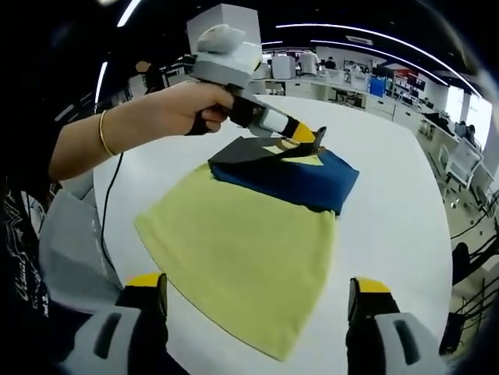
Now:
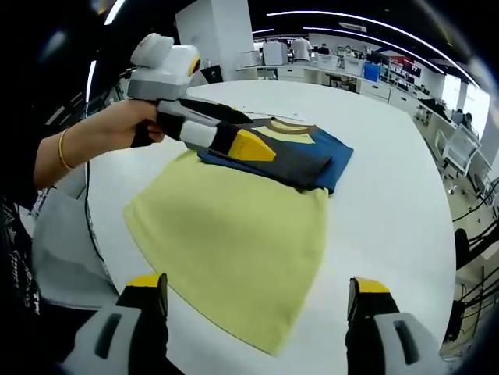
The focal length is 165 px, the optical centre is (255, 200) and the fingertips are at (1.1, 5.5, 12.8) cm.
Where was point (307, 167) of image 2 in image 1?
[316, 188]
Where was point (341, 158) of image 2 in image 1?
[347, 180]
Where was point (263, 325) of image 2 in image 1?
[272, 333]
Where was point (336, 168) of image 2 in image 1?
[342, 190]
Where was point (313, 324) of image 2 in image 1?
[317, 333]
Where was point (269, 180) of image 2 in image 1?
[278, 200]
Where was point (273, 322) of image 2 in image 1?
[281, 331]
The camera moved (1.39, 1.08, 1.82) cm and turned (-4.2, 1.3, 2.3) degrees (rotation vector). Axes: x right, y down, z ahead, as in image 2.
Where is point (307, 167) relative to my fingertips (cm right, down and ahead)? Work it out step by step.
Same point in image 1: (316, 188)
Lens distortion: small
Without the rotation = (316, 188) rotated by (4.2, -1.3, -2.3) degrees = (312, 174)
Disparity in y = 174 - 167 = 7 px, too small to triangulate
Depth ~ 27.4 cm
Right of the camera ~ 9.1 cm
Down from the camera ~ -5.8 cm
From the fingertips = (right, down, depth) - fingertips = (9.1, -5.8, 27.4) - (1.1, 5.5, 12.8) = (8.0, -11.3, 14.6) cm
Would the fingertips close on that exact spot? no
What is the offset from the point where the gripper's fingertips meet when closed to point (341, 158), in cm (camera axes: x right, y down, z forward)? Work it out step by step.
Same point in image 1: (347, 180)
Lens distortion: too large to triangulate
Depth ~ 28.2 cm
Right of the camera ~ 16.6 cm
Down from the camera ~ -8.3 cm
From the fingertips = (right, down, depth) - fingertips = (16.6, -8.3, 28.2) - (1.1, 5.5, 12.8) = (15.5, -13.8, 15.4) cm
Would the fingertips close on that exact spot? no
